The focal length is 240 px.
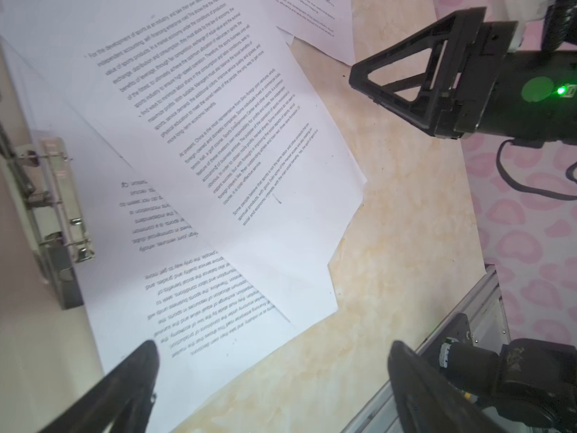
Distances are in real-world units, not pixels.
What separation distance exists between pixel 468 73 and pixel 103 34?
262mm

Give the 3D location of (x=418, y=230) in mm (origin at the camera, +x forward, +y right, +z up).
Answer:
(414, 211, -22)

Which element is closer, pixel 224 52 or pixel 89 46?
pixel 89 46

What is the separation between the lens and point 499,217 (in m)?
0.581

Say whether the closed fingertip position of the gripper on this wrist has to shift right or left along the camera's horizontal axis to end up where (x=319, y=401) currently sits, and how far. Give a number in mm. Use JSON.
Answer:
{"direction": "right", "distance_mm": 39}

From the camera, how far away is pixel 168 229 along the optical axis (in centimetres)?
18.3

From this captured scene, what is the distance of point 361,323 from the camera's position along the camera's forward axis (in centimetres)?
31.0

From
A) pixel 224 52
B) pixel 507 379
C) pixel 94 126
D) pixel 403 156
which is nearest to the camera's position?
pixel 94 126

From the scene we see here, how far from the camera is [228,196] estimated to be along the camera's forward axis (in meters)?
0.216

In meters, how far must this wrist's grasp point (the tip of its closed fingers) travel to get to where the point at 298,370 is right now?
0.181

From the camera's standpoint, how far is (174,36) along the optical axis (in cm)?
20.0

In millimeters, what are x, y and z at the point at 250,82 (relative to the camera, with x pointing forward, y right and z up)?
(241, -39, 125)

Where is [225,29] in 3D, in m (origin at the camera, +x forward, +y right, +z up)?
(0.229, -0.061, 0.168)

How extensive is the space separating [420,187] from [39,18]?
19.13 inches

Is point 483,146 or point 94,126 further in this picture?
point 483,146

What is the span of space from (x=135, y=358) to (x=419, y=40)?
0.791 feet

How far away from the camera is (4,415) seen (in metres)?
0.125

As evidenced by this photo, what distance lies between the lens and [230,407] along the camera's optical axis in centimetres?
20.2

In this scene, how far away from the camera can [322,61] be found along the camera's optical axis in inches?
12.35

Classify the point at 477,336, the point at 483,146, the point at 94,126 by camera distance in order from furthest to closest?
the point at 483,146 > the point at 477,336 > the point at 94,126

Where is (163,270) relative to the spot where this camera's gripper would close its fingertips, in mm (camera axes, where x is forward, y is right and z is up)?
(84, -88, 12)

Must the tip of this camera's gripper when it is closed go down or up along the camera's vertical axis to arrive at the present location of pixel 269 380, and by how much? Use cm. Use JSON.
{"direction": "down", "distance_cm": 9.2}

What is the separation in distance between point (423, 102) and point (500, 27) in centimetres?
5.5

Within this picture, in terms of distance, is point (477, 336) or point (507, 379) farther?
point (477, 336)

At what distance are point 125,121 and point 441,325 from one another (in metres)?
0.513

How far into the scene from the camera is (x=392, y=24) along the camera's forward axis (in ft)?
1.414

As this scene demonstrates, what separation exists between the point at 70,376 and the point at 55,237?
0.081 meters
